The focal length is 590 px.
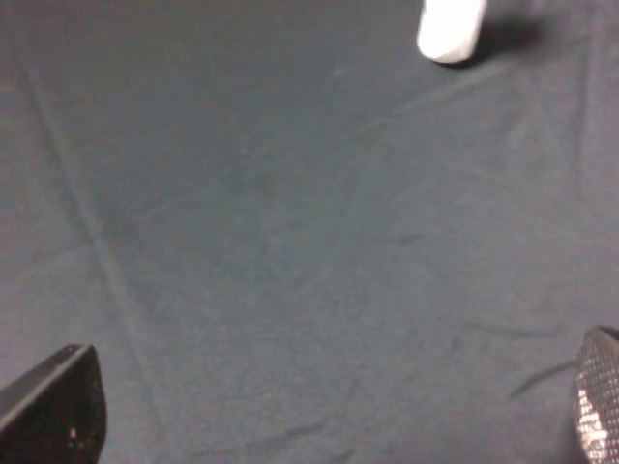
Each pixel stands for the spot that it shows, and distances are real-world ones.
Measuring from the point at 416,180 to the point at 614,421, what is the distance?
290 mm

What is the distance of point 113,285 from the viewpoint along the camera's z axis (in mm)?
355

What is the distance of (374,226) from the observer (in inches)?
14.48

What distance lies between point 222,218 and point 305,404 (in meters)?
0.125

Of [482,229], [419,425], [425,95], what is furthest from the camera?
[425,95]

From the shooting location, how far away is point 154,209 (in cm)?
37.5

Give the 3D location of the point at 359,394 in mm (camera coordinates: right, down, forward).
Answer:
(28, 92, 327)

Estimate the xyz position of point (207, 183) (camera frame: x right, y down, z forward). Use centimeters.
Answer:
(-6.6, -3.0, 38.3)

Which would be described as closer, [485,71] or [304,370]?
[304,370]

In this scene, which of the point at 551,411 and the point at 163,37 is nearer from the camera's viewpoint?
the point at 551,411

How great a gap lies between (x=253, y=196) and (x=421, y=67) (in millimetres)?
154

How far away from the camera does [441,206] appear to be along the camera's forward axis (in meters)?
0.374

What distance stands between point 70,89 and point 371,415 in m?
0.299

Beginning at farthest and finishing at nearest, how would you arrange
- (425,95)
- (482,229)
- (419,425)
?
(425,95)
(482,229)
(419,425)

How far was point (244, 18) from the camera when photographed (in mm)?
440

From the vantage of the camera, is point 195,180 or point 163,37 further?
point 163,37

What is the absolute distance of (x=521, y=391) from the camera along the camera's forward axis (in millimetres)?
327

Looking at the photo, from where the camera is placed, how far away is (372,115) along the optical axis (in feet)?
1.320

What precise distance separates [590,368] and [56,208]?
0.344m

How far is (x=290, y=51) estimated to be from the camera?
0.426 meters

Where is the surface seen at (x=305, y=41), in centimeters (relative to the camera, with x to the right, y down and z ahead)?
(-0.3, -13.7, 43.0)

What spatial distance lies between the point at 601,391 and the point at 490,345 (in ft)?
0.794

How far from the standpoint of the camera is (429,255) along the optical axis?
1.181ft
